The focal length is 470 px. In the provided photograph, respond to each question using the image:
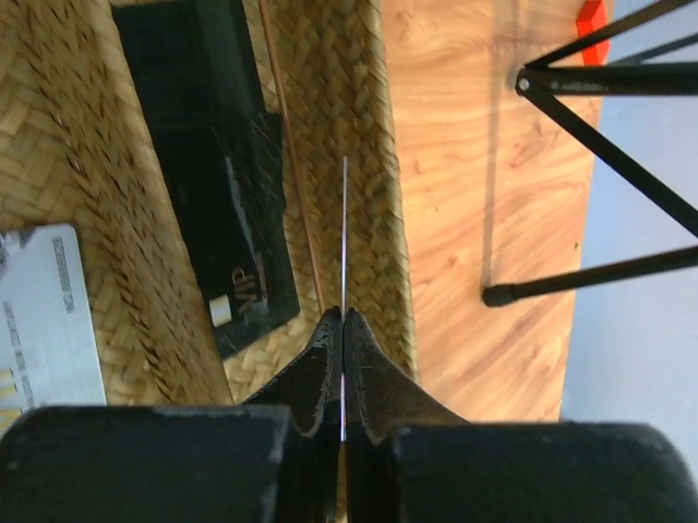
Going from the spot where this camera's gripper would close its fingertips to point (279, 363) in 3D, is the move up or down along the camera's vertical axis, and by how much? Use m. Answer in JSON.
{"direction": "down", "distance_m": 0.031}

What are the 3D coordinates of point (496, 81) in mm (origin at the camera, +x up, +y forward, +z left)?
(122, 317, -100)

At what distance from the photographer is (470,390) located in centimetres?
40.1

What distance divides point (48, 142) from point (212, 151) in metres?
0.053

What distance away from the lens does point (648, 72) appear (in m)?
0.268

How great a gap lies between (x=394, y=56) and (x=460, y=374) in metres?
0.249

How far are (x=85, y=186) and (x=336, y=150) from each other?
0.089 metres

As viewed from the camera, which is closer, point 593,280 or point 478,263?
point 593,280

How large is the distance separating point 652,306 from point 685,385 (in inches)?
3.97

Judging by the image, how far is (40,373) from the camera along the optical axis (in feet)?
0.493

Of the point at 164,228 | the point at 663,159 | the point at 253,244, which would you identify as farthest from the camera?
the point at 663,159

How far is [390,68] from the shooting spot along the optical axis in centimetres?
24.3

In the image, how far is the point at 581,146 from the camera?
17.88 inches

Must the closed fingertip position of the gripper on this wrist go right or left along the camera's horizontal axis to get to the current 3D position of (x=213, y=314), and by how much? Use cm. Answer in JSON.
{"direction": "left", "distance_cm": 5.4}

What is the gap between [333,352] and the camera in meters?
0.107

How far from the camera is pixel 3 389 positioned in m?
0.144

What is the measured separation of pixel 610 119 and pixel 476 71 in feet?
0.918

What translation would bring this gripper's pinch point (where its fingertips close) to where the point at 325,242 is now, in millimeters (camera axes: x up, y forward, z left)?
(28, 68, 9)

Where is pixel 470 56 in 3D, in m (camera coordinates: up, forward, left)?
(0.126, 0.290, -0.075)

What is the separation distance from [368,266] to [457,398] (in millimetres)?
233

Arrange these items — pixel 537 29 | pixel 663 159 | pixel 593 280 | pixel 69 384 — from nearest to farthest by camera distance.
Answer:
1. pixel 69 384
2. pixel 593 280
3. pixel 537 29
4. pixel 663 159

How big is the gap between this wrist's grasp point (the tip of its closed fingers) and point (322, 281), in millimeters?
82

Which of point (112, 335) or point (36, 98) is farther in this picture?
point (112, 335)

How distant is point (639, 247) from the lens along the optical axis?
0.520 meters

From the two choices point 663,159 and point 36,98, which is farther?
point 663,159

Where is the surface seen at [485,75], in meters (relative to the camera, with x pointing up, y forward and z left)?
(0.121, 0.307, -0.089)

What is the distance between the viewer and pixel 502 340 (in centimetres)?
42.4
